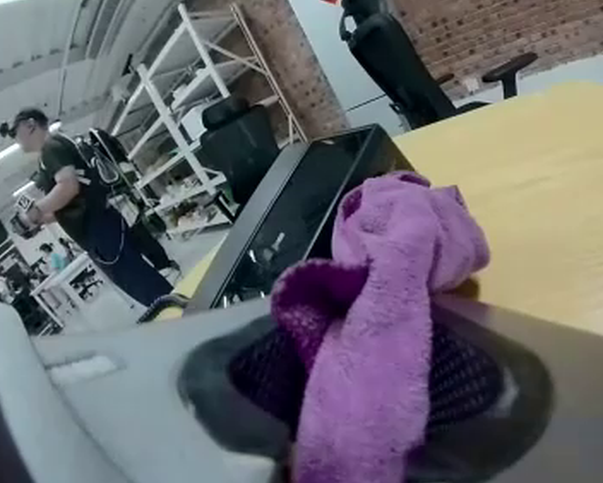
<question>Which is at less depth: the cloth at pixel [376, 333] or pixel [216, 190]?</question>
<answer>the cloth at pixel [376, 333]</answer>
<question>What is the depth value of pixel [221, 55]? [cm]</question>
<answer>219 cm</answer>
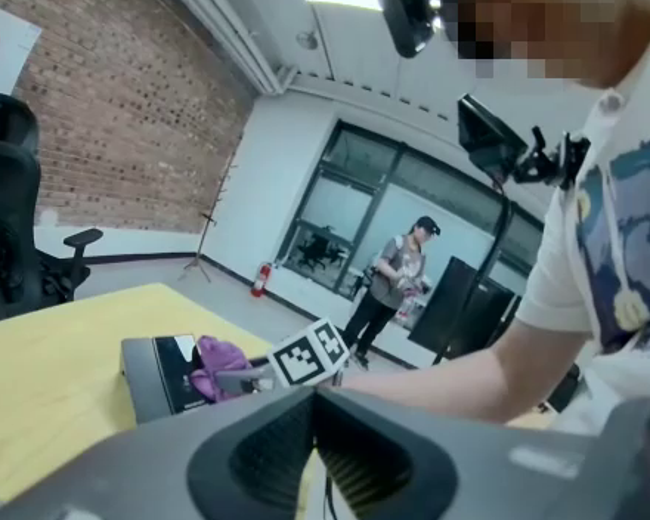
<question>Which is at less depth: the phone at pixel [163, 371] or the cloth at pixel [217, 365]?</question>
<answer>the phone</answer>
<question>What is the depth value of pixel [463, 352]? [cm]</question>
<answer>94 cm</answer>
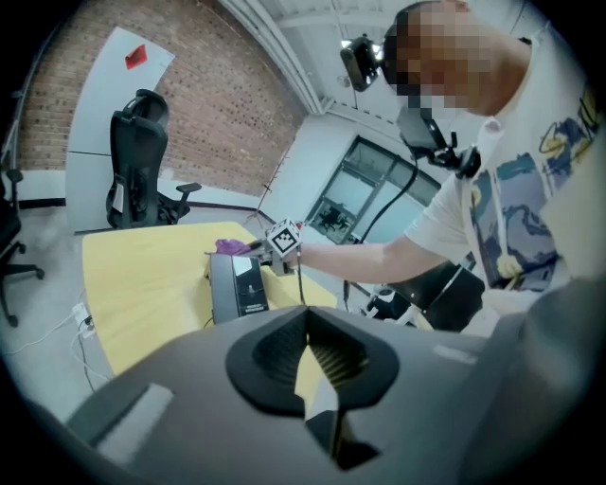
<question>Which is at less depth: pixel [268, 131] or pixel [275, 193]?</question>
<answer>pixel [268, 131]</answer>
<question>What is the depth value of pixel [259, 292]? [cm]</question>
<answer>30 cm</answer>
